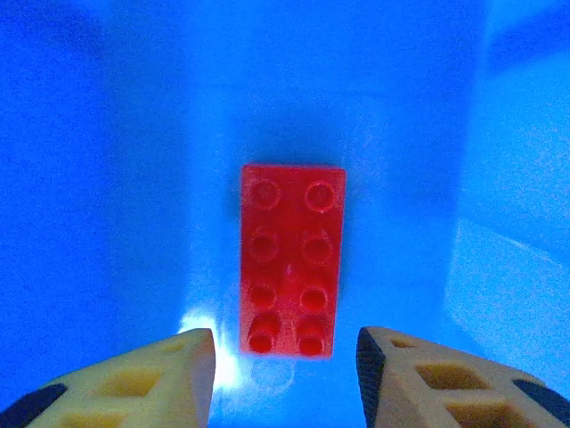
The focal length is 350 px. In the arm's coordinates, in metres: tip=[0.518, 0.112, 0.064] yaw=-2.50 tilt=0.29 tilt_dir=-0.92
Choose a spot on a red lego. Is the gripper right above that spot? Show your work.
Red lego: at (291, 204)
Spot straight below the gripper: (286, 308)
Error right in the image ≈ 0.003 m
Error up in the image ≈ 0.035 m
Image right, in the arm's axes = (cos(yaw), sin(yaw)) = (cos(-2.50), sin(-2.50)) = (-0.801, -0.598)
Image up, in the arm's axes = (-sin(yaw), cos(yaw)) = (0.598, -0.801)
Move = error right × image right + error up × image up = 0.003 × (-0.801, -0.598) + 0.035 × (0.598, -0.801) = (0.019, -0.030) m
Goal = tip + move = (0.518, 0.112) + (0.019, -0.030) = (0.537, 0.082) m
Length of the move = √(0.019² + (-0.030)²) = 0.036 m
Lined up (within 0.02 m)? 0.036 ≥ 0.02, so no
